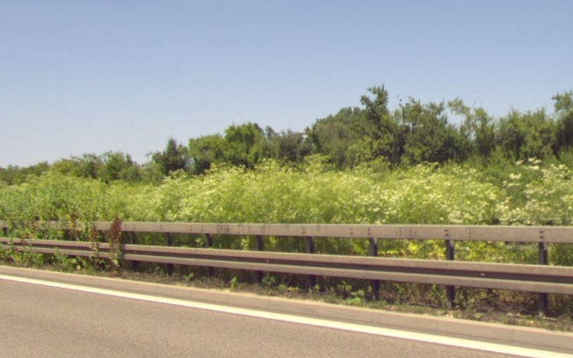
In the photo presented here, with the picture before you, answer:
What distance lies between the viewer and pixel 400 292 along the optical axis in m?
10.1

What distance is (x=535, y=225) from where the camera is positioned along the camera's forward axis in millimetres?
8295

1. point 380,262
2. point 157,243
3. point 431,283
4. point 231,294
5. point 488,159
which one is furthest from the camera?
point 488,159

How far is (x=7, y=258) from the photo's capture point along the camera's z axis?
18044 millimetres

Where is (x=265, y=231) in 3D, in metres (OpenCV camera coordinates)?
(-0.31, 0.81, 10.99)

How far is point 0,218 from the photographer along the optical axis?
62.6 ft

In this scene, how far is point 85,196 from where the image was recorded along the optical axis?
1588 cm

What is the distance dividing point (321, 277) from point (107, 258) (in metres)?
6.29

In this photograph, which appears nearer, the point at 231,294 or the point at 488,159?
the point at 231,294

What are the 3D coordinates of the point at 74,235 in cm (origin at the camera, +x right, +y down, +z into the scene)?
(-474, 125, 1613)

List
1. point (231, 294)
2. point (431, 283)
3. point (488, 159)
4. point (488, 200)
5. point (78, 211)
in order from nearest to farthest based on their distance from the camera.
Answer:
point (431, 283) < point (488, 200) < point (231, 294) < point (78, 211) < point (488, 159)

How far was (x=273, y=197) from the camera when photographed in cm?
1153

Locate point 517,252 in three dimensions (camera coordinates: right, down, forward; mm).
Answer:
(3369, 1040, 9454)

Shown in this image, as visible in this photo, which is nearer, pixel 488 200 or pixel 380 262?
pixel 380 262

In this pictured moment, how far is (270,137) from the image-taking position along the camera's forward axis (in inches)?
2063

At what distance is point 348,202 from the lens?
1023 cm

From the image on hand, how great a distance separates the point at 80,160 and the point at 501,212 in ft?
233

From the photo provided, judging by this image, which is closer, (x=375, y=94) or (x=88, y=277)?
(x=88, y=277)

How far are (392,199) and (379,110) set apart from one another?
33.4 m

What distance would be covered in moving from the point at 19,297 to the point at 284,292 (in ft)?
16.5

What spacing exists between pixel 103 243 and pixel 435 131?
89.3ft

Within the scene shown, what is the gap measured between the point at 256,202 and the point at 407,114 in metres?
32.8

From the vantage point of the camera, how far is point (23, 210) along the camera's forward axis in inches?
689
